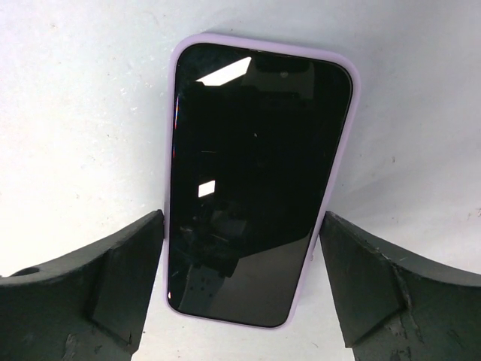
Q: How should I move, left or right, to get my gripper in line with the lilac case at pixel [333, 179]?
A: Right
